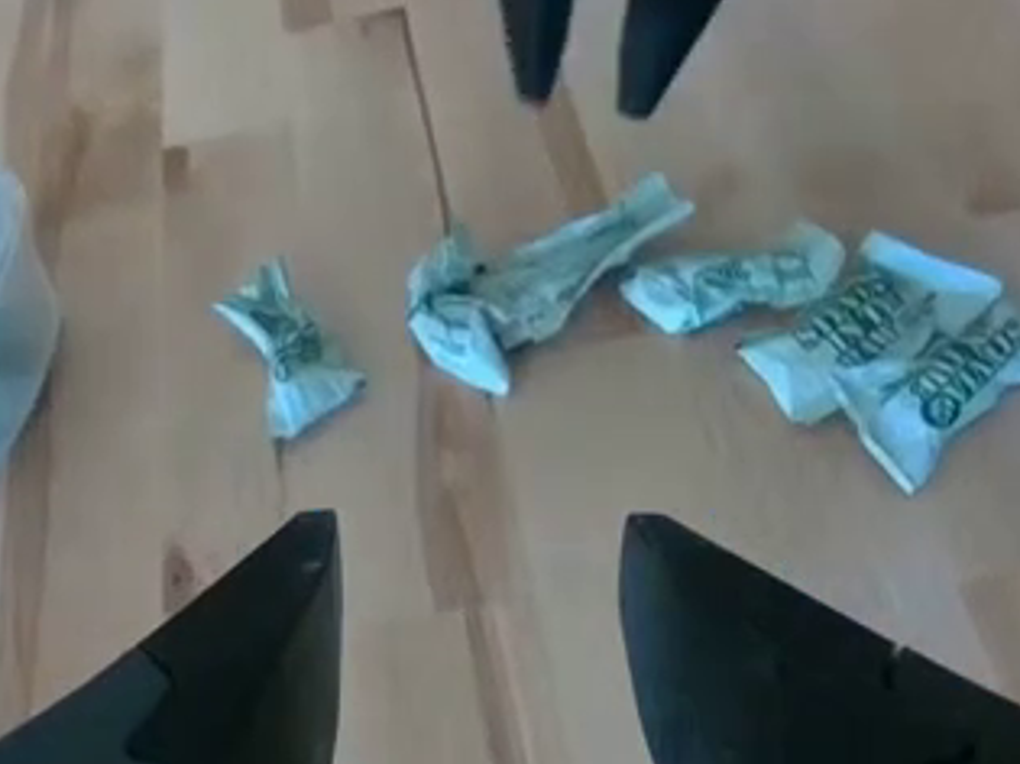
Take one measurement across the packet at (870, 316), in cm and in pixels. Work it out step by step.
Real span ≈ 5.3 cm
Endpoints: (775, 393), (942, 259)
Apparent span = sqrt((942 - 775)^2 + (393 - 259)^2) = 214 px
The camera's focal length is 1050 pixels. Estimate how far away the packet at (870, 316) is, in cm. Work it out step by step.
Depth = focal length * real span / apparent span = 1050 * 5.3 / 214 = 26.0 cm
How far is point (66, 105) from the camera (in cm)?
36.6
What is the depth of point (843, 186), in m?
0.284
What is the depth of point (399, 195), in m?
0.312
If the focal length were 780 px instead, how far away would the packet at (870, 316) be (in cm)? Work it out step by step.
Depth = focal length * real span / apparent span = 780 * 5.3 / 214 = 19.3 cm
